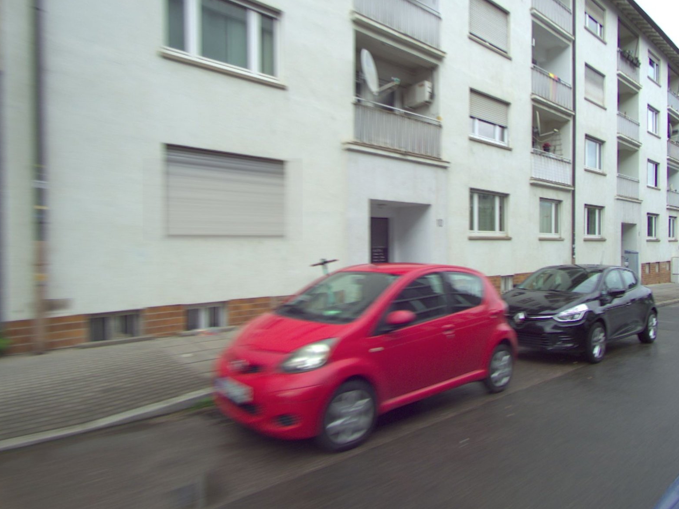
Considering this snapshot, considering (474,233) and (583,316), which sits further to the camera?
(474,233)

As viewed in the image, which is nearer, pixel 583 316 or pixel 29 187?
pixel 29 187

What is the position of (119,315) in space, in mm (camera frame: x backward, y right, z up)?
(-6706, -3339, -897)

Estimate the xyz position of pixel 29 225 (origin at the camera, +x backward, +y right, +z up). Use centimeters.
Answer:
(-592, -413, 37)

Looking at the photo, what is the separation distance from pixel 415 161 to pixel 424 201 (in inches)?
39.6

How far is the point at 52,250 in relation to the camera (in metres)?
6.10

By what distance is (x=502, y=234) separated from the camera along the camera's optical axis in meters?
13.3

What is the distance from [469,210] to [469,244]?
91 centimetres

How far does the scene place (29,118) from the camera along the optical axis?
233 inches

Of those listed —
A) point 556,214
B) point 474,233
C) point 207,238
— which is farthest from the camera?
point 556,214

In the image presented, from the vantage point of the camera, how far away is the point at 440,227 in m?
11.2

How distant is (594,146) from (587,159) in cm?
159

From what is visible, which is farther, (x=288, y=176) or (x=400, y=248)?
(x=400, y=248)

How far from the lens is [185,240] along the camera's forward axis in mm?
7206

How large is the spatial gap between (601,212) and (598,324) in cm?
1428

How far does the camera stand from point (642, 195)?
825 inches

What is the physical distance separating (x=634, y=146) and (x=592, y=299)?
62.1 feet

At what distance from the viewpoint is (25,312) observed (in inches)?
232

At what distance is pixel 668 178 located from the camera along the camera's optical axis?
2380cm

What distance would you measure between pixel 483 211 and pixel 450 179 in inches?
90.6

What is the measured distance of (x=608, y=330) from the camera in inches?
263

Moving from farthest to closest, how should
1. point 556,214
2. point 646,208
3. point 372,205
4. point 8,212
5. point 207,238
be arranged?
1. point 646,208
2. point 556,214
3. point 372,205
4. point 207,238
5. point 8,212

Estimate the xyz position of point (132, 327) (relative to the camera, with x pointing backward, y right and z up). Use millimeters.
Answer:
(-6828, -3207, -1083)
